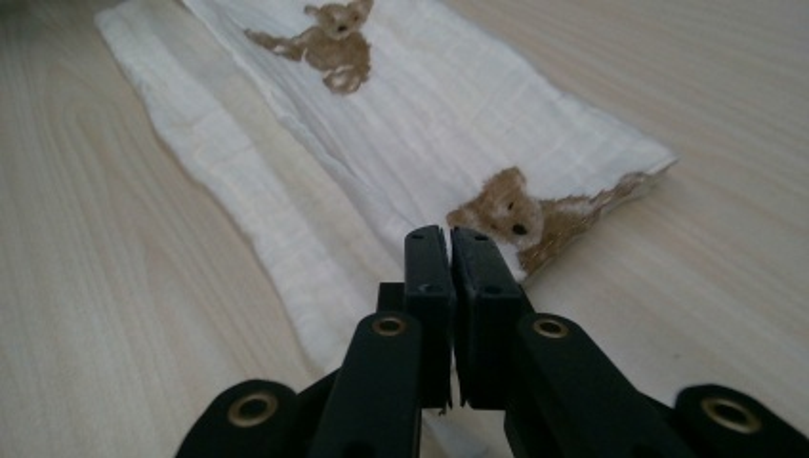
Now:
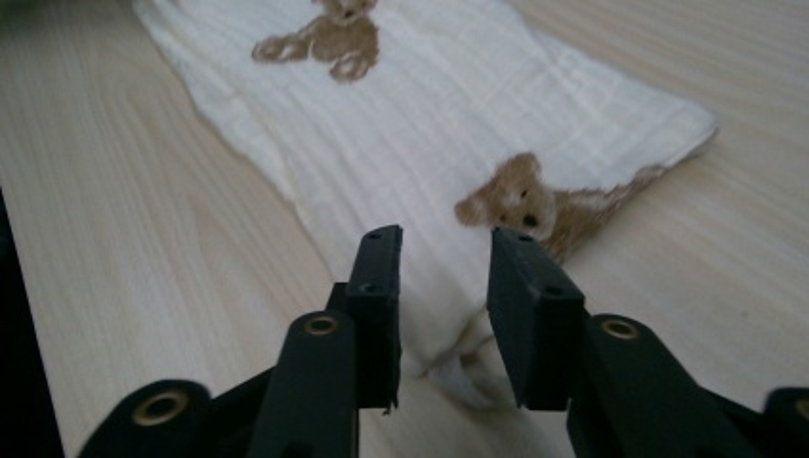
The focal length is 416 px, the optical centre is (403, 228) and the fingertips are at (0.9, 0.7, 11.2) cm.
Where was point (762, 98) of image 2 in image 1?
[703, 140]
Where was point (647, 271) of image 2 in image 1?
[593, 311]
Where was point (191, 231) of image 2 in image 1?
[140, 266]
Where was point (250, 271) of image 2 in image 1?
[201, 310]
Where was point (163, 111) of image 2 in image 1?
[118, 136]
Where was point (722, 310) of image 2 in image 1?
[657, 351]
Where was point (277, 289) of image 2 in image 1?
[227, 328]
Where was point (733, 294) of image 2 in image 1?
[668, 336]
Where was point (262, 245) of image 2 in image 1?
[215, 281]
